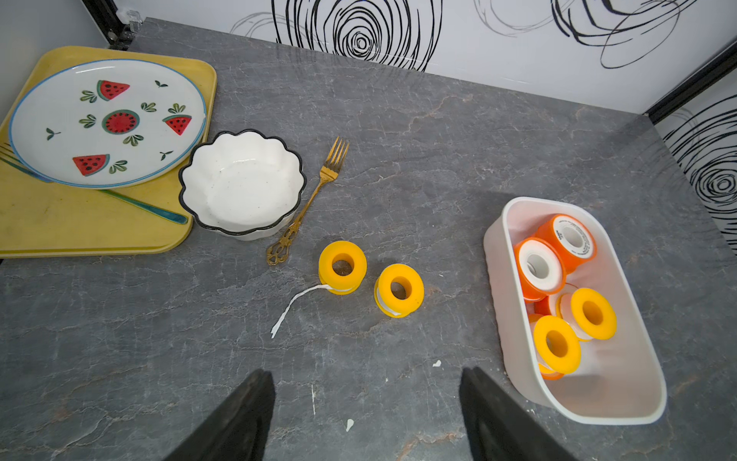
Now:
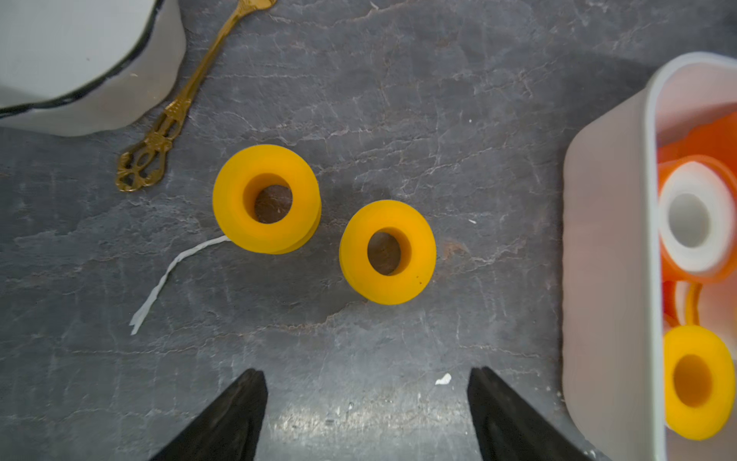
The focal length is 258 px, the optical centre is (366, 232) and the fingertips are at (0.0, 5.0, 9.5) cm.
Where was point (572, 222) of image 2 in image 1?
[491, 273]
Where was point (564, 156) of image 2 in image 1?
[483, 241]
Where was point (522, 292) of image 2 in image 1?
[473, 312]
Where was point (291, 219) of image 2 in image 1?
[354, 273]
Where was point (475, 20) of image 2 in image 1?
[429, 180]
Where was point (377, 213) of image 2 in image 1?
[393, 270]
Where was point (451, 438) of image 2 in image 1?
[445, 400]
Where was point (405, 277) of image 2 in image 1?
[410, 300]
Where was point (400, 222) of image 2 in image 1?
[405, 274]
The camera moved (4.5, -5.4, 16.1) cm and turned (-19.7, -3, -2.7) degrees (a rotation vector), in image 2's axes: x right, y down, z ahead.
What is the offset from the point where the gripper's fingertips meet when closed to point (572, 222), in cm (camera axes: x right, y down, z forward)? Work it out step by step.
Same point in image 1: (491, 273)
Lens distortion: small
Corrected for the turn = (491, 273) rotated by (19.7, 3, 2.7) degrees = (508, 190)
Disparity in x = 508 − 572 = -64 px
Pixels from centre = 508 − 366 = 142 px
Depth = (focal length × move right − pixels from centre × move ahead) ÷ disparity = (258 × 4.5 − 142 × 16.1) ÷ (-64) = (1161 − 2286.2) ÷ (-64) = -1125.2 ÷ (-64) = 17.6 cm
Right of the camera = (x − centre x) × depth ÷ focal length = (572 − 366) × 17.6 ÷ 258 = 14.1 cm
Down from the camera = (y − centre y) × depth ÷ focal length = (222 − 232) × 17.6 ÷ 258 = -0.7 cm
From the fingertips = (right, down, depth) − fingertips = (14.1, -0.7, 17.6) − (0.0, 5.0, 9.5) = (14.1, -5.7, 8.1) cm
Between the fingers? no
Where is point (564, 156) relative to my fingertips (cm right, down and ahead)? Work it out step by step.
Same point in image 1: (483, 241)
Lens distortion: small
Corrected for the turn = (483, 241) rotated by (19.7, 3, 2.7) degrees = (507, 155)
Disparity in x = 507 − 564 = -57 px
Pixels from centre = 507 − 366 = 141 px
Depth = (focal length × move right − pixels from centre × move ahead) ÷ disparity = (258 × 4.5 − 141 × 16.1) ÷ (-57) = (1161 − 2270.1) ÷ (-57) = -1109.1 ÷ (-57) = 19.5 cm
Right of the camera ≈ 15.0 cm
Down from the camera ≈ -5.4 cm
From the fingertips = (right, down, depth) − fingertips = (15.0, -5.4, 19.5) − (0.0, 5.0, 9.5) = (15.0, -10.4, 10.0) cm
Between the fingers? no
